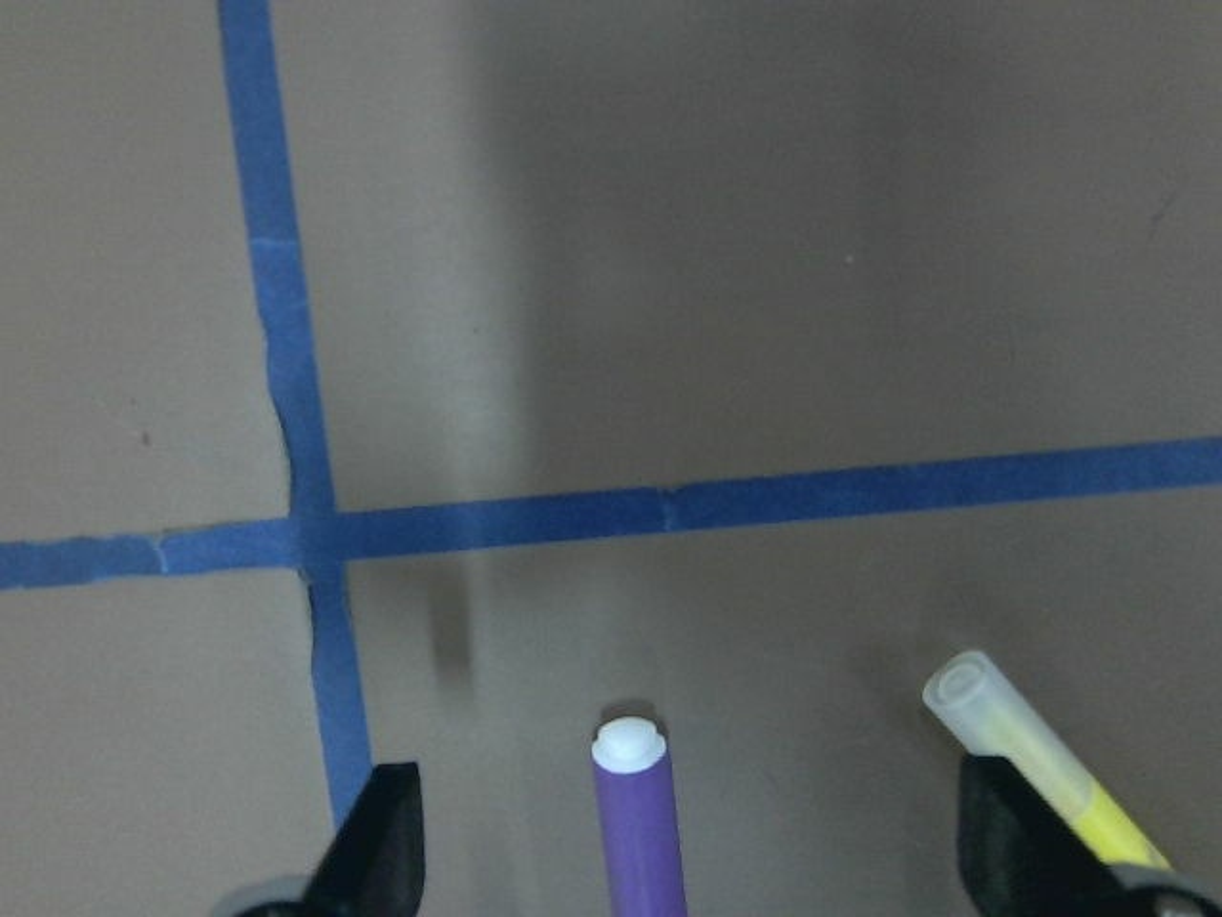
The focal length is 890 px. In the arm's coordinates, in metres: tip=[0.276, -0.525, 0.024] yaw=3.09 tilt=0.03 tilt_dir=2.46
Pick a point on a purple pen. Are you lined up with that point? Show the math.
Purple pen: at (640, 824)
Where the gripper would land: (673, 717)
Gap right in the image: about -0.008 m
Gap up in the image: about -0.021 m
Image right, in the arm's axes = (cos(yaw), sin(yaw)) = (cos(3.09), sin(3.09)) = (-0.999, 0.052)
Image up, in the arm's axes = (-sin(yaw), cos(yaw)) = (-0.052, -0.999)
Move = gap right * image right + gap up * image up = -0.008 * (-0.999, 0.052) + (-0.021) * (-0.052, -0.999) = (0.009, 0.021) m
Goal = tip + move = (0.276, -0.525) + (0.009, 0.021) = (0.285, -0.504) m
Length of the move = sqrt(0.009^2 + 0.021^2) = 0.023 m
Lined up (within 0.02 m)? 0.023 >= 0.02, so no
